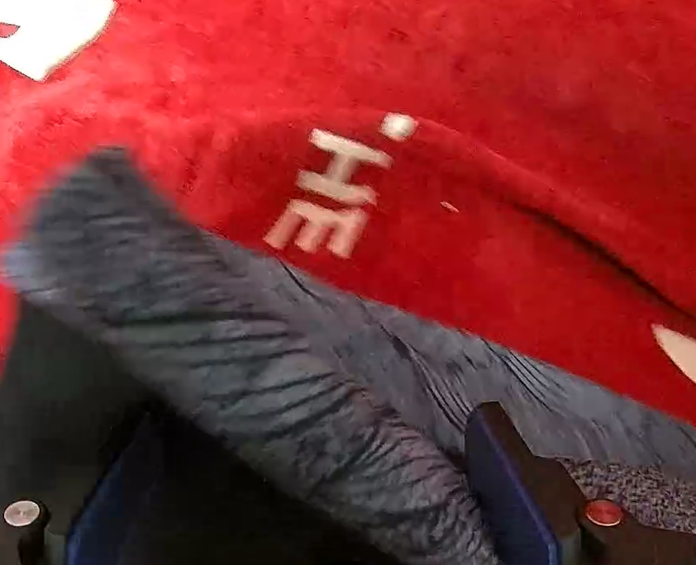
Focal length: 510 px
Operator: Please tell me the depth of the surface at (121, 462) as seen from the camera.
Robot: 3.5 in
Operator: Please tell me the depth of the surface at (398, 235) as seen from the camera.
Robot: 8.9 in
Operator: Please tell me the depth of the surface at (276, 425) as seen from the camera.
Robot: 4.2 in
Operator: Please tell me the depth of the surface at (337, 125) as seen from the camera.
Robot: 9.4 in
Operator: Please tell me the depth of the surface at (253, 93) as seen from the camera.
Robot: 9.6 in
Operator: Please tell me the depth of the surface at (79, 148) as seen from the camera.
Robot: 8.8 in
